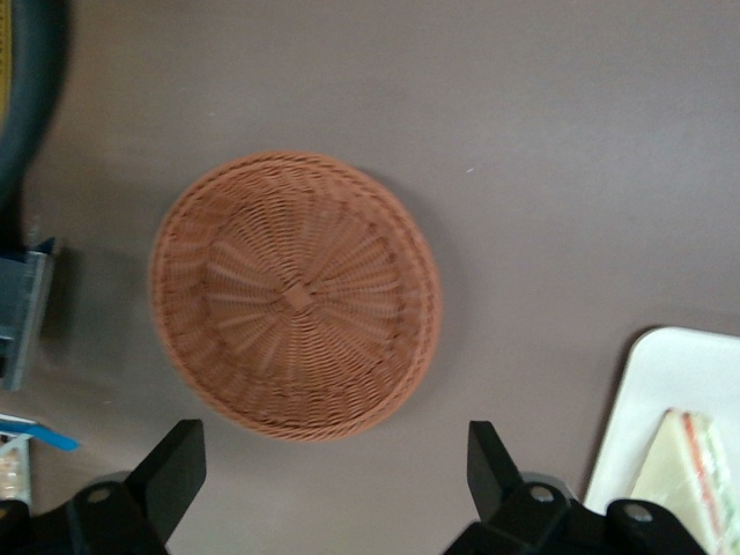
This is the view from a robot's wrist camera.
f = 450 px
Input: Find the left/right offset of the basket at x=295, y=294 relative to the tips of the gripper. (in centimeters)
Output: 6.7 left
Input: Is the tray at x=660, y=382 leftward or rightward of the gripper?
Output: right
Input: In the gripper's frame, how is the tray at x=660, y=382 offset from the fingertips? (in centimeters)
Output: 30.6 right, 9.5 down, 27.6 forward
